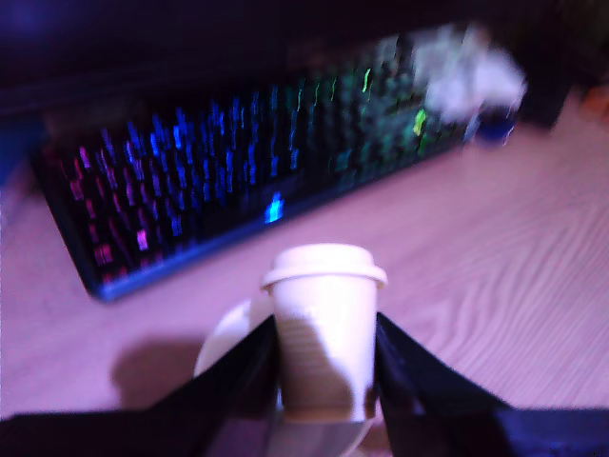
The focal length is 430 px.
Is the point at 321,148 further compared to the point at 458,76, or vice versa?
the point at 458,76

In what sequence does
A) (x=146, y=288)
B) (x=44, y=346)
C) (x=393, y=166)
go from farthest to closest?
(x=393, y=166), (x=146, y=288), (x=44, y=346)

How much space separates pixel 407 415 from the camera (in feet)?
0.30

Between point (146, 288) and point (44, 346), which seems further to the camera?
point (146, 288)

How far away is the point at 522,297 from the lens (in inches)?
12.92

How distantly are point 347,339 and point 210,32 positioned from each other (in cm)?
21.1

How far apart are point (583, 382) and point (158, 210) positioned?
310 millimetres

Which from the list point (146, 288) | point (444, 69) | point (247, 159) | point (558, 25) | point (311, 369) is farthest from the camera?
point (558, 25)

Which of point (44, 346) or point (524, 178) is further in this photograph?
point (524, 178)

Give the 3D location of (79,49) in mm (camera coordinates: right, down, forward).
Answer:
(-117, -94, 221)

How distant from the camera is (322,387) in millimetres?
103

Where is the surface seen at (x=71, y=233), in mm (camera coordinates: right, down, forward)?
(-149, 1, 273)

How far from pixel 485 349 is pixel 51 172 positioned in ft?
1.05

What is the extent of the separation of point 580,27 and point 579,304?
36.2cm

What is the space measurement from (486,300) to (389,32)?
210 mm

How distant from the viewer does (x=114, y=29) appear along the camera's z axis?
0.726 feet

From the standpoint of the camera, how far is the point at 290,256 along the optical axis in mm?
111

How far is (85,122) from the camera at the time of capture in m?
0.32

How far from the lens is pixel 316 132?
35.4cm

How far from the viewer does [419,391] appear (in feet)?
0.27

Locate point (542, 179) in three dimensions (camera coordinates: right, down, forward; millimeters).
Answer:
(226, -51, 414)

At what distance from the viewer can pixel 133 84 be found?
0.25 m
